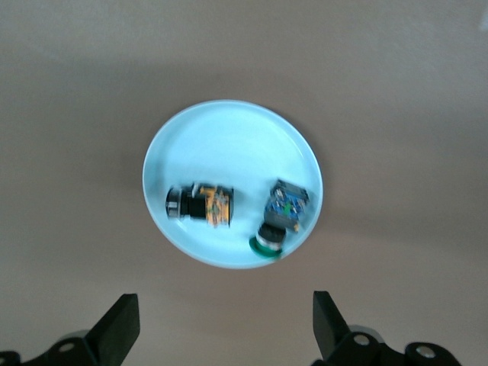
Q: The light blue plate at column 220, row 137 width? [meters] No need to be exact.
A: 0.18
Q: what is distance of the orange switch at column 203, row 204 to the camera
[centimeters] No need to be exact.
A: 30
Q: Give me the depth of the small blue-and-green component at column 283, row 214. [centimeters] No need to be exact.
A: 29
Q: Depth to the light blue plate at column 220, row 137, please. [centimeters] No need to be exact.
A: 30
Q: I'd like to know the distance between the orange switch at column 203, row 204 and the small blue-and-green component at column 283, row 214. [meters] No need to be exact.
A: 0.08
